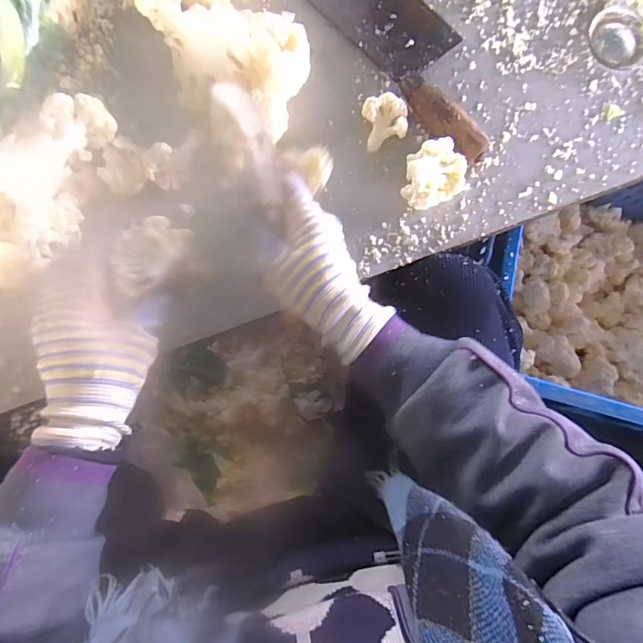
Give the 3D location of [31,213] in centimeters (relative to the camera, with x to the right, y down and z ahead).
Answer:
(-21.1, -7.8, 30.8)

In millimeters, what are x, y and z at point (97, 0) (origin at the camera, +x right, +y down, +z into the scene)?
(-204, -293, 386)

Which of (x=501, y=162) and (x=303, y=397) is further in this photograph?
(x=303, y=397)

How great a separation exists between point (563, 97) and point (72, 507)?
53.9 cm

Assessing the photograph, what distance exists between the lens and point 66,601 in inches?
9.35

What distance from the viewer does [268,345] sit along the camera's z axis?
1.949ft

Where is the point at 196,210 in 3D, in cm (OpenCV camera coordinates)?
(-10.8, -9.6, 36.5)

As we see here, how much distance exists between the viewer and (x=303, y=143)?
15.24 inches

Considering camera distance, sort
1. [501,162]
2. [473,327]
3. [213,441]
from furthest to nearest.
[213,441] > [501,162] > [473,327]

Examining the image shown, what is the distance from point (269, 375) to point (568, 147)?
42.5cm

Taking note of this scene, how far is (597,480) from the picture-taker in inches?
9.79

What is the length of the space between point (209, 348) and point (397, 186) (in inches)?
13.36

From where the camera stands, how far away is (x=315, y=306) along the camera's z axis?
29.9cm

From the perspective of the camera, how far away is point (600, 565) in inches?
8.37

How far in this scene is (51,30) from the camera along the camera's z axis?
329 mm

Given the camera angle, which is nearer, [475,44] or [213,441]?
[475,44]

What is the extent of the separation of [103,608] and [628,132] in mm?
580

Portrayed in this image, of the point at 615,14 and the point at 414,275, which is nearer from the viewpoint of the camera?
the point at 414,275

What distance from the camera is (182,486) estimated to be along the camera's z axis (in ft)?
1.859

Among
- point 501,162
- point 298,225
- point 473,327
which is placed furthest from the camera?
point 501,162

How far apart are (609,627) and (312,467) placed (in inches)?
16.42

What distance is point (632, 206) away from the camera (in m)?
0.638

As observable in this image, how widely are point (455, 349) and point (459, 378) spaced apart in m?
0.021
